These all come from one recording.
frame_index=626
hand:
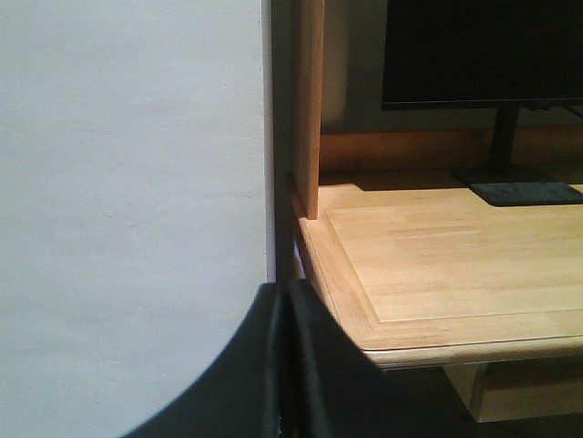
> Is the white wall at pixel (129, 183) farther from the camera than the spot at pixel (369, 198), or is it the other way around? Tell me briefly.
The spot at pixel (369, 198) is farther.
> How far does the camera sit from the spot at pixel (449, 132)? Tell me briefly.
About 91.6 centimetres from the camera.
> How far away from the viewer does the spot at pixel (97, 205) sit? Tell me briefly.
68.4 centimetres or so.
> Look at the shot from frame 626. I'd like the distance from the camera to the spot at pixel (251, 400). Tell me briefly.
6.7 centimetres.
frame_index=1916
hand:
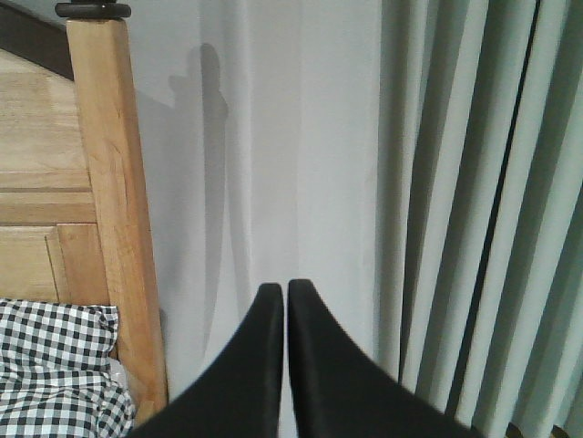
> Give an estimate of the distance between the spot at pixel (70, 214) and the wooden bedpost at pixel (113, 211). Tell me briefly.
About 7.3 centimetres apart.
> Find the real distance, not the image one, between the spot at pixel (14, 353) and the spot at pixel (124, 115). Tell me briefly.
Around 40.0 centimetres.
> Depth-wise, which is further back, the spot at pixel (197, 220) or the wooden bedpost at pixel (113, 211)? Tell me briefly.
The spot at pixel (197, 220) is deeper.
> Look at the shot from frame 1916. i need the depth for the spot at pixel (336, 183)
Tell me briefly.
About 79.2 centimetres from the camera.
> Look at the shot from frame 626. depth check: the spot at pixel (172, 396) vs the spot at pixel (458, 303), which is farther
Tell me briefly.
Farther: the spot at pixel (172, 396)
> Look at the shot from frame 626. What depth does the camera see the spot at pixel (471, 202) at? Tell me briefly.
About 77.3 centimetres.
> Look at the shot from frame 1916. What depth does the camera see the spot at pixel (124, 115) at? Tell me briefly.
64.4 centimetres.
